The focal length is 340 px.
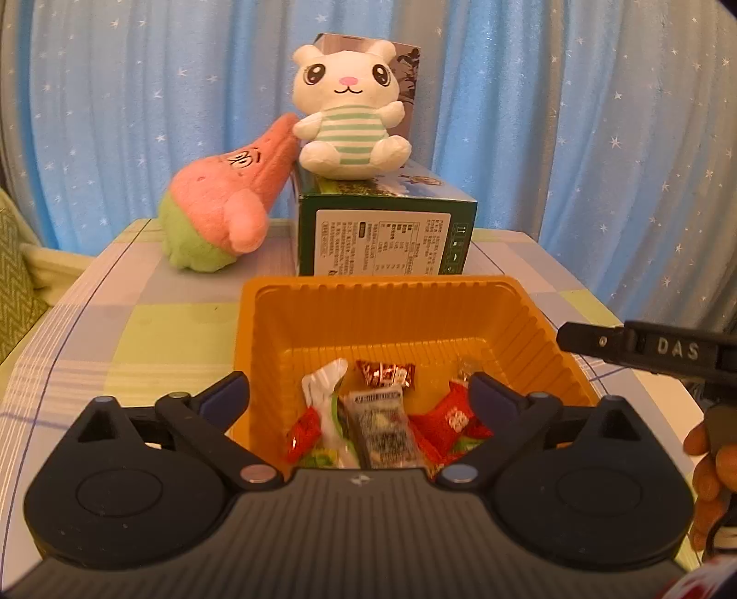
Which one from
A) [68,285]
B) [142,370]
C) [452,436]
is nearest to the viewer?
[452,436]

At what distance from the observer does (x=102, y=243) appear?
865 mm

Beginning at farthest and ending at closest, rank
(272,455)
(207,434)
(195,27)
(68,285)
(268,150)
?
(68,285), (195,27), (268,150), (272,455), (207,434)

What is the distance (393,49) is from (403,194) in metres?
0.202

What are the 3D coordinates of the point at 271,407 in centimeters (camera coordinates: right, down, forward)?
(-6.6, 8.6, 24.0)

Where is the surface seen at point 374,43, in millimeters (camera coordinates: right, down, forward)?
(19, -315, 354)

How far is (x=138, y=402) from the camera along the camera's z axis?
0.246 m

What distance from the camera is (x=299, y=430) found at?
0.221 metres

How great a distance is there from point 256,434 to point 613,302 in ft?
3.499

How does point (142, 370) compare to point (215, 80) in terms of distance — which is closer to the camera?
point (142, 370)

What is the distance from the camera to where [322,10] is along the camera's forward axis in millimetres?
498

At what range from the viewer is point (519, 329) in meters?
0.315

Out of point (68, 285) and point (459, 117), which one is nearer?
point (459, 117)

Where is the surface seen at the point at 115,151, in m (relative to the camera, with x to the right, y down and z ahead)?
(-0.643, -0.369, 0.685)

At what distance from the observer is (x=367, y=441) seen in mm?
230

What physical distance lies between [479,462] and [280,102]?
730mm

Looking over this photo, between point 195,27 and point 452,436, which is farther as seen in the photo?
point 195,27

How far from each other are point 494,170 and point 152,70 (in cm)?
80.3

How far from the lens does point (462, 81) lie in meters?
0.585

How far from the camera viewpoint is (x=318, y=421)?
9.27 inches

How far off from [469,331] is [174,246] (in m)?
0.366

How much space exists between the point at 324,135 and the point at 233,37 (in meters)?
0.474

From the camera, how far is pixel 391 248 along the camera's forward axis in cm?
38.3
